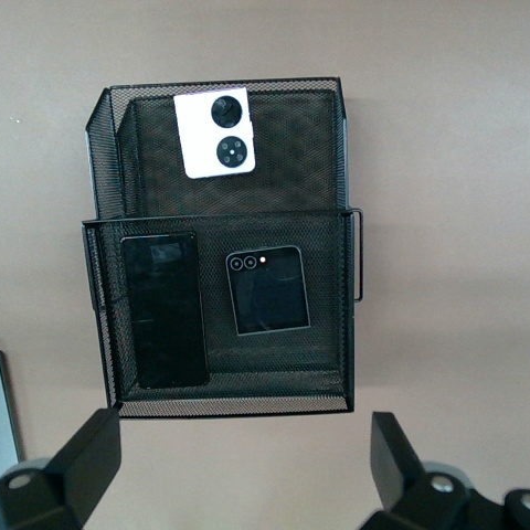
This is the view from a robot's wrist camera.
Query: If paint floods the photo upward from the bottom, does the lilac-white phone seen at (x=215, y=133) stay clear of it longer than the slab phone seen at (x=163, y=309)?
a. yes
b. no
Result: a. yes
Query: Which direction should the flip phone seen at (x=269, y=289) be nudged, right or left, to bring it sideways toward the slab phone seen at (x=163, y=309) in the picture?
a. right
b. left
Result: b. left
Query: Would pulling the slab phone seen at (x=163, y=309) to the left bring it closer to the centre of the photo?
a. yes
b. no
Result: b. no
